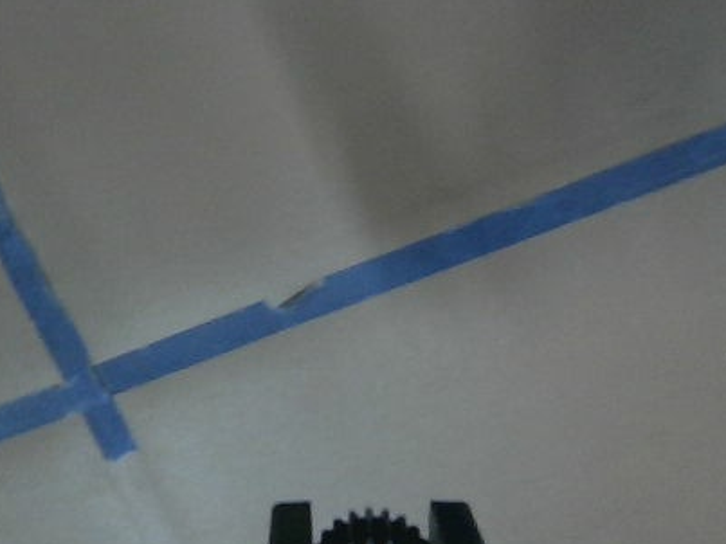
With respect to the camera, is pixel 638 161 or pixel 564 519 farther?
pixel 564 519

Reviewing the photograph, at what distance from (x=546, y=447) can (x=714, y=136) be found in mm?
93

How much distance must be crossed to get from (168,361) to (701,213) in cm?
14.4

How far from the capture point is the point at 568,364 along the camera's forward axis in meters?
0.23

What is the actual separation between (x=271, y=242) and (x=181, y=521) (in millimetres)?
87

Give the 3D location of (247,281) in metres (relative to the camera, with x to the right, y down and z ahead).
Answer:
(-0.030, 0.003, 0.218)

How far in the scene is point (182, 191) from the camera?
0.21m

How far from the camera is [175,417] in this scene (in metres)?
0.23

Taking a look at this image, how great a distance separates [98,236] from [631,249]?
0.450 feet

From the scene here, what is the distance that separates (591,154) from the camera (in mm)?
212

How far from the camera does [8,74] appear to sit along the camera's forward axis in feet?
0.65

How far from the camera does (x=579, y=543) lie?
24.6cm

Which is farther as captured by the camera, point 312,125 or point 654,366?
point 654,366

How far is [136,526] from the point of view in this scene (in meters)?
0.24

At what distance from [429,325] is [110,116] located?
0.321ft

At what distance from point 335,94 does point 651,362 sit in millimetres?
111

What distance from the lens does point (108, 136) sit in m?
0.20

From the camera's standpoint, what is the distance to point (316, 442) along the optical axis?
232 millimetres

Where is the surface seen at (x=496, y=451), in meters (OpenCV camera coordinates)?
(0.037, 0.050, 0.236)

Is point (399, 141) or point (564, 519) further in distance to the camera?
point (564, 519)

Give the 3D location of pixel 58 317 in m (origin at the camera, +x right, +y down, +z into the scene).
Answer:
(-0.081, 0.012, 0.218)
